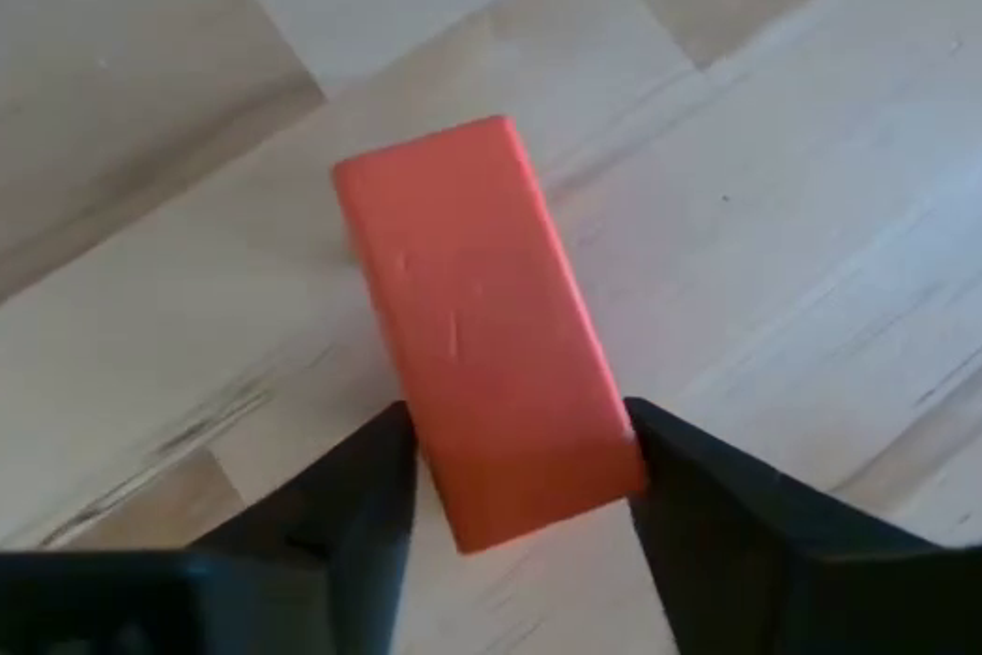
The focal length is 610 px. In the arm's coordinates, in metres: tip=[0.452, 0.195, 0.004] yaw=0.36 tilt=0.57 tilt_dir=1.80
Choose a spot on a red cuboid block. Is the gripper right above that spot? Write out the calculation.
Red cuboid block: at (485, 319)
Where the gripper would land: (525, 422)
Offset right in the image ≈ -0.009 m
Offset up in the image ≈ 0.014 m
Image right, in the arm's axes = (cos(yaw), sin(yaw)) = (cos(0.36), sin(0.36)) = (0.936, 0.352)
Image up, in the arm's axes = (-sin(yaw), cos(yaw)) = (-0.352, 0.936)
Move = offset right × image right + offset up × image up = -0.009 × (0.936, 0.352) + 0.014 × (-0.352, 0.936) = (-0.013, 0.010) m
Target = tip + move = (0.452, 0.195) + (-0.013, 0.010) = (0.439, 0.205) m
Length of the move = √((-0.013)² + 0.010²) = 0.016 m
Lined up (within 0.02 m)? 0.016 < 0.02, so yes
